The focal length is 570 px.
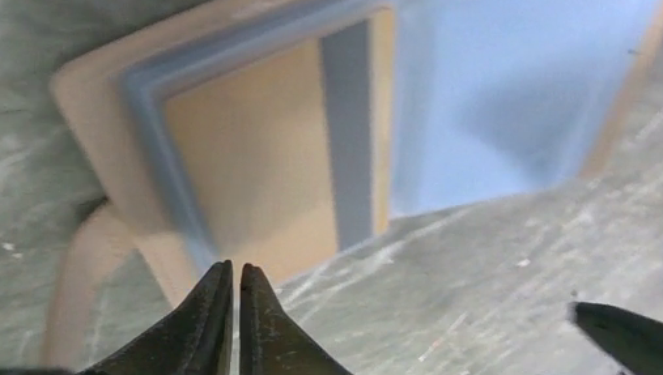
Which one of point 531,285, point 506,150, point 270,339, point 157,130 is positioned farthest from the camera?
point 531,285

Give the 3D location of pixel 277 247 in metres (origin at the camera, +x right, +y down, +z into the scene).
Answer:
(-0.016, 0.018, 0.168)

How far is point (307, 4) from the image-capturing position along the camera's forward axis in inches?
4.82

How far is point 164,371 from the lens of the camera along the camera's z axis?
7.5 cm

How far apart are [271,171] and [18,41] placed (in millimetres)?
66

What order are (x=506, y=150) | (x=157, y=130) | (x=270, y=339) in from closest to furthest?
(x=270, y=339), (x=157, y=130), (x=506, y=150)

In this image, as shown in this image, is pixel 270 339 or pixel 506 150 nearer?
pixel 270 339

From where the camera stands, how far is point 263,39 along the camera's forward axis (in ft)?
0.39

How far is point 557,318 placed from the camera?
17.21 inches

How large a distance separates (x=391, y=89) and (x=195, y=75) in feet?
0.18

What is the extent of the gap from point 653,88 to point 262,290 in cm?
20.3

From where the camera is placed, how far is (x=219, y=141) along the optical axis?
0.13 meters

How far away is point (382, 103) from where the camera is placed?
150mm

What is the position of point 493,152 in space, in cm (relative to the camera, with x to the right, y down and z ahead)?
(5.1, -1.1, 18.8)

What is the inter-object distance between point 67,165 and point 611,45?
0.15m

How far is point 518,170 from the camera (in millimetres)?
202

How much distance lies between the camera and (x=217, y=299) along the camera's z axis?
0.362ft

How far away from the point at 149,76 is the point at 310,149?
0.05 meters

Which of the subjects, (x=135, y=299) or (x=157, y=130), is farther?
(x=135, y=299)

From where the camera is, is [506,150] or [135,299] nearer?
[135,299]

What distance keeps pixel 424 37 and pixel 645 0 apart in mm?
68

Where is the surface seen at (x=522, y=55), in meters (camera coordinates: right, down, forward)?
(0.051, -0.036, 0.162)

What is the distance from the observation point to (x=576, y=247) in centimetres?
34.3
